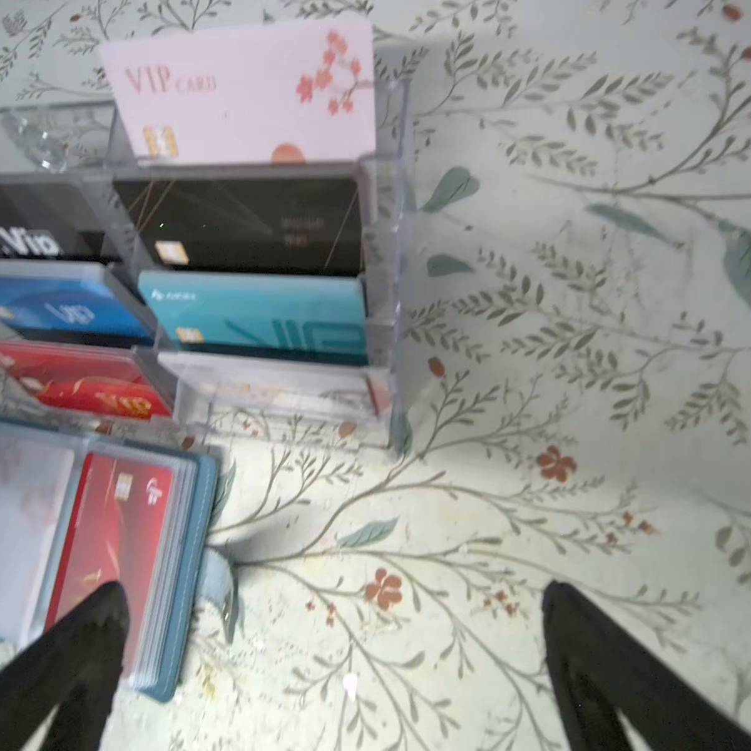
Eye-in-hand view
1. Which way, left or right, would the pink VIP card located at (x=253, y=95) travel in the picture if someone kicked it straight away from the red VIP card located at (x=115, y=533)?
right
2. In the camera image, with column numbers increasing rightward, does the red VIP card located at (x=115, y=533) have a larger or smaller column number than the gripper?
smaller
3. Hooking the pink VIP card located at (x=253, y=95) and towing it rightward across the picture would take it which way, away from the centre or toward the centre?
toward the centre
4. In top-left-origin pixel coordinates, is the y of the pink VIP card located at (x=253, y=95) minus the y of the red VIP card located at (x=115, y=533) positive or negative?
negative
